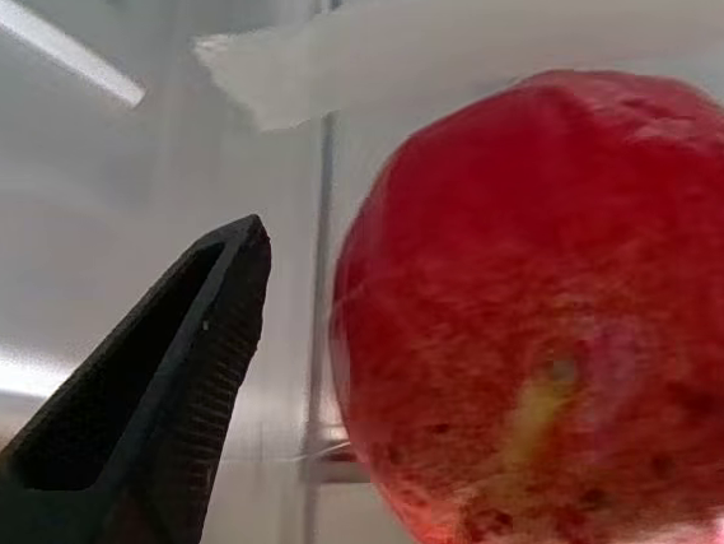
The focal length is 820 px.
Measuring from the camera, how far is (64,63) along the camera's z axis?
31.8cm

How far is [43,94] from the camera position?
1.062 ft

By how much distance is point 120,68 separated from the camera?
12.68 inches

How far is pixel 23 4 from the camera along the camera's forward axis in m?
0.301

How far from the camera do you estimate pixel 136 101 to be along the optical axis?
32.9 centimetres
